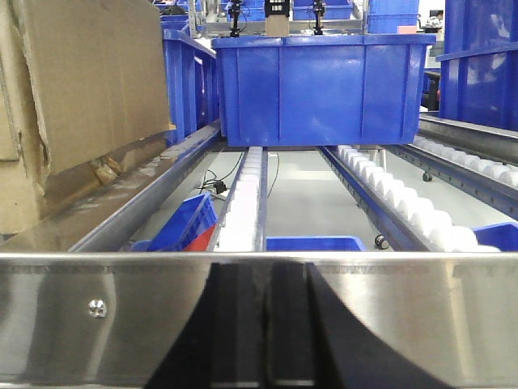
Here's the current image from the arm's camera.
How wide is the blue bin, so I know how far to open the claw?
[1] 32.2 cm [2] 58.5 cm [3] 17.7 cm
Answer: [3]
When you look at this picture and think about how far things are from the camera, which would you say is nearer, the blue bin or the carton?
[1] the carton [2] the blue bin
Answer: [1]
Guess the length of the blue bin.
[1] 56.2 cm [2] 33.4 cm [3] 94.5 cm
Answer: [2]
